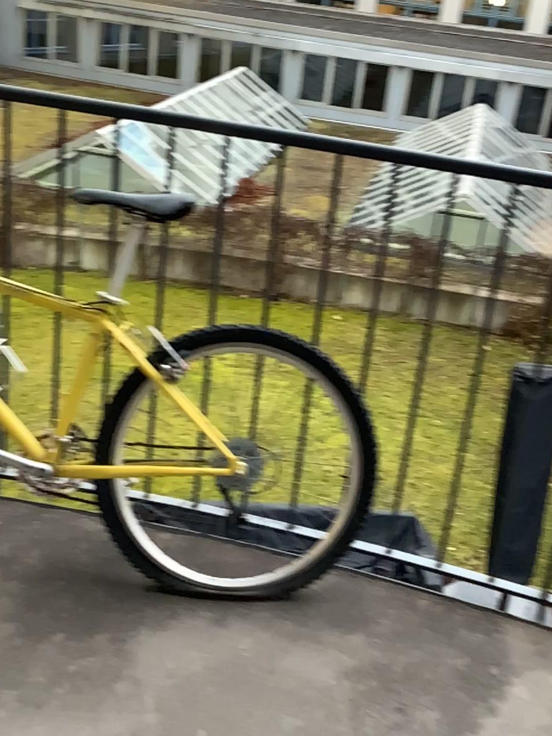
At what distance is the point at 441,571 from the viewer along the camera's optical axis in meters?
2.36

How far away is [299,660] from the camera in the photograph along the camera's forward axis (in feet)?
6.94

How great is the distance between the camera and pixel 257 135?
216 centimetres

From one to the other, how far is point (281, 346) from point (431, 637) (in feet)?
2.40

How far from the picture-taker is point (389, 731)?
6.39ft

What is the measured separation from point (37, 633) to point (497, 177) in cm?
135

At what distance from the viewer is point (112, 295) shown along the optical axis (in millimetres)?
2238

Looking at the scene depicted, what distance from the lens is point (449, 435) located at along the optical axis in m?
2.30

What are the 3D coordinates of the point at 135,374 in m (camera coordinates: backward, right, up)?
(-2.25, -0.31, -0.02)

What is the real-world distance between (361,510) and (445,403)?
32cm

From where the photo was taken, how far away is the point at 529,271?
2.09 metres

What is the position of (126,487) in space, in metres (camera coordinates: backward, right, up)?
(-2.27, -0.34, -0.27)

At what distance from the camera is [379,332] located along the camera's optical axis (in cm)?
223

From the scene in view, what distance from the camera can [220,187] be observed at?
220cm

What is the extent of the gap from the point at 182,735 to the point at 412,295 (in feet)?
3.35

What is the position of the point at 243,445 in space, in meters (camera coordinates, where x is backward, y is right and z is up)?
(-2.28, -0.07, -0.18)
